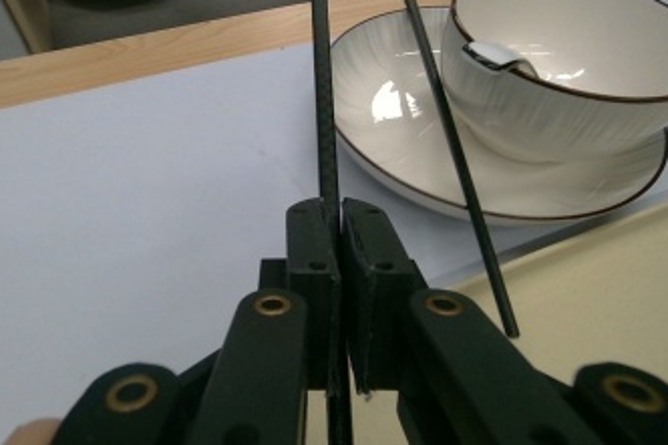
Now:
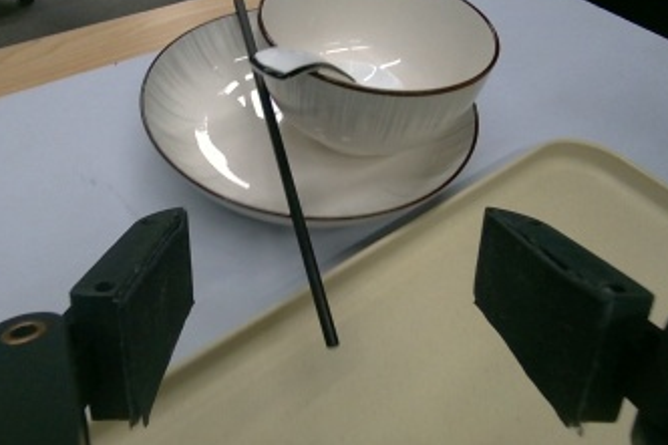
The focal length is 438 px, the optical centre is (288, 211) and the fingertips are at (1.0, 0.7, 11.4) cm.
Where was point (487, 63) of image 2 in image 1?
out of view
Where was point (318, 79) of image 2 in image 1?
[518, 76]
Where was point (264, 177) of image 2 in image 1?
[426, 168]
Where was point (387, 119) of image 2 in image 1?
[582, 124]
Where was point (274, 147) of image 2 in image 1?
[448, 140]
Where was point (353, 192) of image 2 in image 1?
[515, 195]
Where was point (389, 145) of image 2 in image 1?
[572, 153]
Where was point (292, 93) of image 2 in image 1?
[481, 89]
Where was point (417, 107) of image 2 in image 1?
[620, 115]
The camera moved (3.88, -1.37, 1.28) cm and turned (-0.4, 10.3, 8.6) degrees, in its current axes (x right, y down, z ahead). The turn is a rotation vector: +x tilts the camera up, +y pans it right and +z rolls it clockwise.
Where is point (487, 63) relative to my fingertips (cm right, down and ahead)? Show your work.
In image 1: out of view, so can't triangulate
Depth by eye ≈ 19.7 cm
Right of the camera ≈ 9.1 cm
Down from the camera ≈ -6.7 cm
Offset = (right, down, depth) - fingertips = (9.1, -6.7, 19.7) - (1.0, 0.7, 11.4) = (8.1, -7.4, 8.3) cm
Would the fingertips close on that exact spot? no
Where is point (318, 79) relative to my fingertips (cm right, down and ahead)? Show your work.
In image 1: (518, 76)
Lens distortion: small
With the camera's turn undone = (518, 76) rotated by (0.4, -10.3, -8.6) degrees = (405, 57)
Parallax in x = 405 - 318 = 87 px
Pixels from centre = 405 - 288 = 117 px
Depth = (focal length * move right - pixels from centre * move ahead) / parallax = (438 * 3.88 - 117 * 1.28) / 87 = (1699.44 - 149.76) / 87 = 1549.68 / 87 = 17.8 cm
Right of the camera = (x - centre x) * depth / focal length = (318 - 288) * 17.8 / 438 = 1.2 cm
Down from the camera = (y - centre y) * depth / focal length = (79 - 211) * 17.8 / 438 = -5.4 cm
Offset = (right, down, depth) - fingertips = (1.2, -5.4, 17.8) - (1.0, 0.7, 11.4) = (0.2, -6.1, 6.4) cm
Would the fingertips close on that exact spot? no
